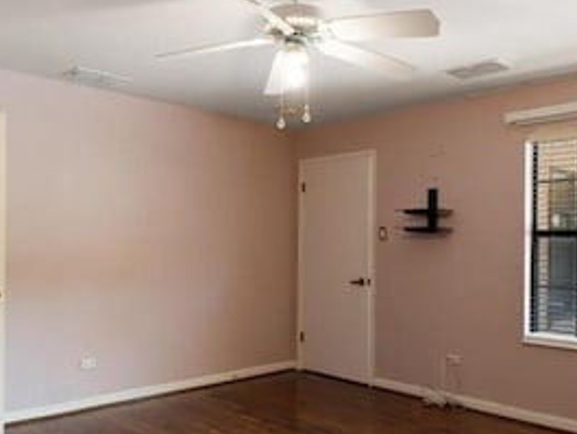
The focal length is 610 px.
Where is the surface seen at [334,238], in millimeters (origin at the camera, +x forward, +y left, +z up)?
(5686, -412, -211)

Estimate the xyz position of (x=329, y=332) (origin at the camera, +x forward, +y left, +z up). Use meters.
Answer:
(5.67, -0.37, -1.09)

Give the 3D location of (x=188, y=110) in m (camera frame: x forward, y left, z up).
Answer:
(5.14, 0.86, 0.90)

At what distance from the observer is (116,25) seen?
320 centimetres

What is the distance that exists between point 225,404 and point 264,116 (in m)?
2.52

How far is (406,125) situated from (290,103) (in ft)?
3.29

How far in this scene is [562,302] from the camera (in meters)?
4.39

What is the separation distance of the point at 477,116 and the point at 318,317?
232 cm

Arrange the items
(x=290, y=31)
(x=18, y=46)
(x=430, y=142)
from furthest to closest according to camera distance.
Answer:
(x=430, y=142) → (x=18, y=46) → (x=290, y=31)

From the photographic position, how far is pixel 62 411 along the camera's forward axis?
4.23m

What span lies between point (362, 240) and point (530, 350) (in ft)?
5.51

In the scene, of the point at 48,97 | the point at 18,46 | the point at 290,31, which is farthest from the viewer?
the point at 48,97

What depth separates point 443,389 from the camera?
4.83 meters

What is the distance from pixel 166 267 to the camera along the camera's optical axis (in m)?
4.97

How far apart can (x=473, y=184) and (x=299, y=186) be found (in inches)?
72.5

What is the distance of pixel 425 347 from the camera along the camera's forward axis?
4.95 meters

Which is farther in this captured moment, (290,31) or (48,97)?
(48,97)

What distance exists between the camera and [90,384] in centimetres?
442

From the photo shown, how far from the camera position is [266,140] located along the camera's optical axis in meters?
5.79

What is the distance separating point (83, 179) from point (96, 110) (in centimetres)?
54

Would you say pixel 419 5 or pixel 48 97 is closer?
pixel 419 5

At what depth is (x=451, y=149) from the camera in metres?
4.86

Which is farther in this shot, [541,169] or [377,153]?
[377,153]
